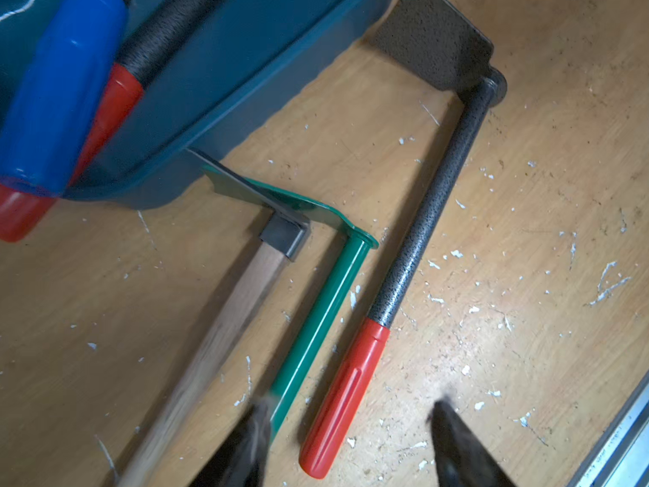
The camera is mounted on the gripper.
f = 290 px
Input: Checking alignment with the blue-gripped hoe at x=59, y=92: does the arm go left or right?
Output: left
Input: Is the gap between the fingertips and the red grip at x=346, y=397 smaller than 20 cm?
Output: yes
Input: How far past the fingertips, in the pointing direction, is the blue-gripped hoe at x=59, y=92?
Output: approx. 9.3 cm
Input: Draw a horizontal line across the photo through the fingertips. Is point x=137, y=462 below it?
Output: yes
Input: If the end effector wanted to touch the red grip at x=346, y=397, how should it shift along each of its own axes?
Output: right 0.4 cm, down 10.0 cm and forward 8.4 cm
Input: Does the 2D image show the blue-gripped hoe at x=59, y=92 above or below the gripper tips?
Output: above
